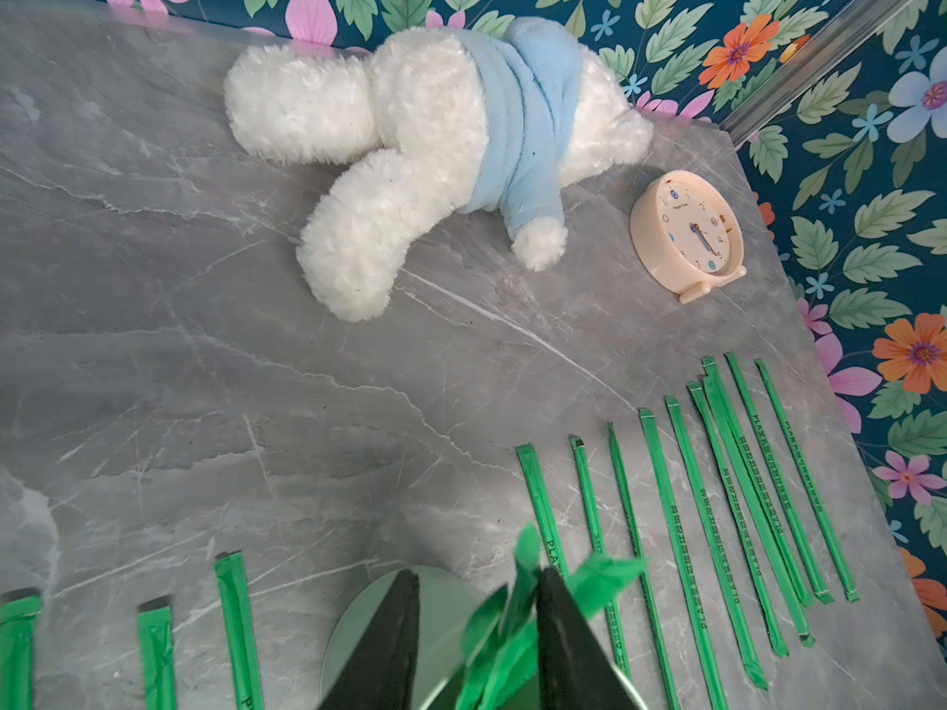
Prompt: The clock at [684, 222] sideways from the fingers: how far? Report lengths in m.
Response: right: 0.215 meters

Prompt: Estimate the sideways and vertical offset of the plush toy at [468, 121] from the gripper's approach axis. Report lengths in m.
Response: left: 0.009 meters and up: 0.100 meters

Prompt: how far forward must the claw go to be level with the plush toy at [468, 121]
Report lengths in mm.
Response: 230 millimeters

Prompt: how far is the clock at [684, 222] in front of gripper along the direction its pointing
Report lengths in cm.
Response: 38.3 centimeters

